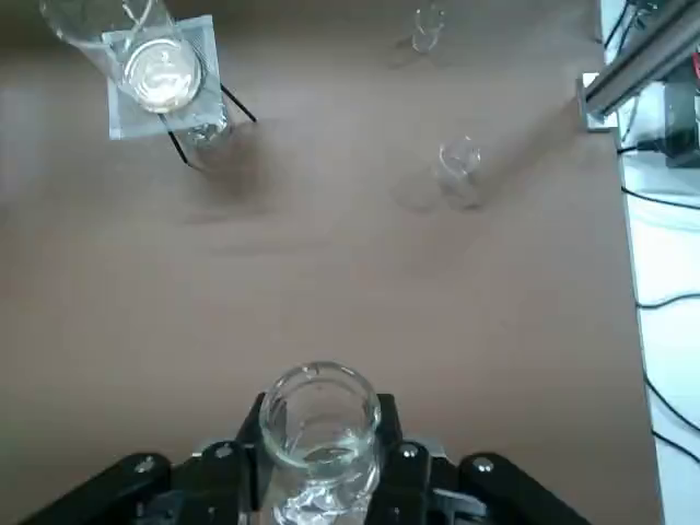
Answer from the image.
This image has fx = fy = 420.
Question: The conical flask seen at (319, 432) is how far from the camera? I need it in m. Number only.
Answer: 0.135

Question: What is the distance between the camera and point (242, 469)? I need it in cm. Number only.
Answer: 10.1

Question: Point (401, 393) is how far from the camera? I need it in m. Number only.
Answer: 0.548

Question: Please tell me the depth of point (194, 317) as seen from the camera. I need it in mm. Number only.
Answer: 563

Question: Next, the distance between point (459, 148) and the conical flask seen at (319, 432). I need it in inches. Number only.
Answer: 20.4

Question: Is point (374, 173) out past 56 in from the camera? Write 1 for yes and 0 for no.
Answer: 0

